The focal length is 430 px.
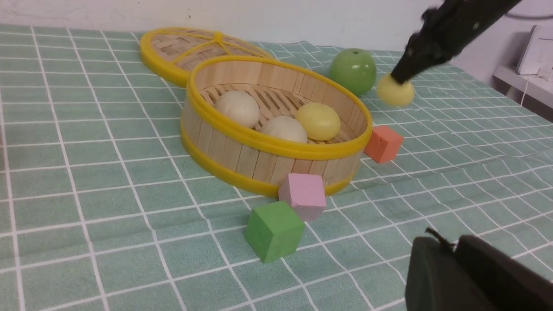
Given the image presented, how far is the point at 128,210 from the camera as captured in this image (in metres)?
0.373

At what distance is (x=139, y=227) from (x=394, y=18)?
815mm

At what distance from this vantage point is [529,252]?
1.534ft

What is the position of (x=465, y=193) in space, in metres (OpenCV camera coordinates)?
(0.239, 0.048, 0.543)

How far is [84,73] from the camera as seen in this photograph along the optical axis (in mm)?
558

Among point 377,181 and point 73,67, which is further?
point 73,67

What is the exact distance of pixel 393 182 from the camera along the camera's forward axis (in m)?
0.522

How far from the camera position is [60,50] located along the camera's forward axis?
23.48 inches

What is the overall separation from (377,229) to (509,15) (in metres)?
0.998

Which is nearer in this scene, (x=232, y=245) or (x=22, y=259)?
(x=22, y=259)

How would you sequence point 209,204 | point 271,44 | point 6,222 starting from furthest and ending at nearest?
point 271,44 → point 209,204 → point 6,222

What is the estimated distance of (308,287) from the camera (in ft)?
1.146

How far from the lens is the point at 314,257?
0.381 metres

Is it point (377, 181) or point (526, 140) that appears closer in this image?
point (377, 181)

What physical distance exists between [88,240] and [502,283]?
313 millimetres

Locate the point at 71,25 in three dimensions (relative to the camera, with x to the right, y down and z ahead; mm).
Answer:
(-318, -203, 676)

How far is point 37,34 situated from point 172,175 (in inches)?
14.30

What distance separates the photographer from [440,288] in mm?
91

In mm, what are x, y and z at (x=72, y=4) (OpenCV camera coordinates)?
(-309, -229, 660)

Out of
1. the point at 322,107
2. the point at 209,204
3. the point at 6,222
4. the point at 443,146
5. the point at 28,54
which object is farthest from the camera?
the point at 443,146

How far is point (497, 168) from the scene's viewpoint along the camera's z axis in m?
0.632

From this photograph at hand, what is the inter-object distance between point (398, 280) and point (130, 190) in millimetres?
255
